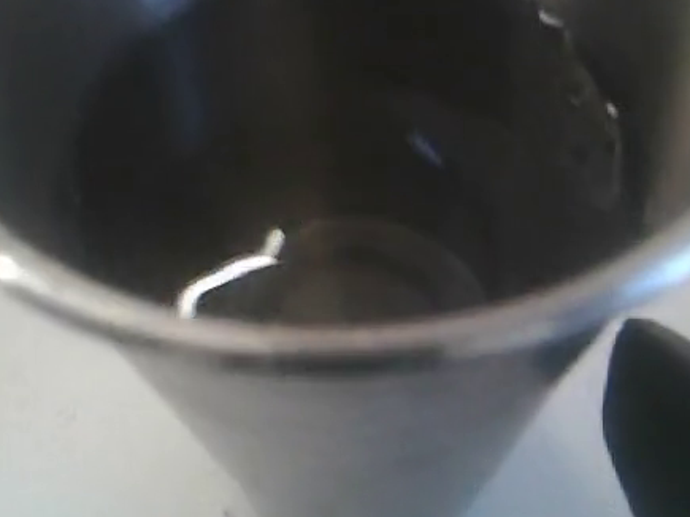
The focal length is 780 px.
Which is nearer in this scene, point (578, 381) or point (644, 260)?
point (644, 260)

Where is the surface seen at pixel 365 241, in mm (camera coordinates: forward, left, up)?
(174, -5, 4)

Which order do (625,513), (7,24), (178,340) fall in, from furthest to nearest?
(625,513)
(7,24)
(178,340)

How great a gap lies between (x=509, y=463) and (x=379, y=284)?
4.5 centimetres

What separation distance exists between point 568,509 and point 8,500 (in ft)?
0.380

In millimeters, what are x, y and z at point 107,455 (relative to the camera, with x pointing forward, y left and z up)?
(173, 52, -43)

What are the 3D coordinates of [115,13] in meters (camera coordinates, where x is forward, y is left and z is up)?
(0.117, 0.036, 0.038)

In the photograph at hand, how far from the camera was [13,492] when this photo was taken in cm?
17.0

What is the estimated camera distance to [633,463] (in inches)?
4.70

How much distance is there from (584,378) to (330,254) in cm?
6.2

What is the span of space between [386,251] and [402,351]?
114 millimetres

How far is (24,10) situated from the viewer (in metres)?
0.099

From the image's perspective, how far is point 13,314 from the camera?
19.4 centimetres

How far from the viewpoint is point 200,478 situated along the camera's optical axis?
17.0 cm

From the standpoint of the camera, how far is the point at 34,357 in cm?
18.7

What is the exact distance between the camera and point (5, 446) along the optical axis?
0.176 m

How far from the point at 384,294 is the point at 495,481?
0.142ft

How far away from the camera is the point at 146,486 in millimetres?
169

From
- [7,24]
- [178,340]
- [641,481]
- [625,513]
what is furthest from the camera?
[625,513]

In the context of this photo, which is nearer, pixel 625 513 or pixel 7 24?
pixel 7 24

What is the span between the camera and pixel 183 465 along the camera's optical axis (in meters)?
0.172

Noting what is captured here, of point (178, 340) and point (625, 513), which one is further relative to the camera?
point (625, 513)
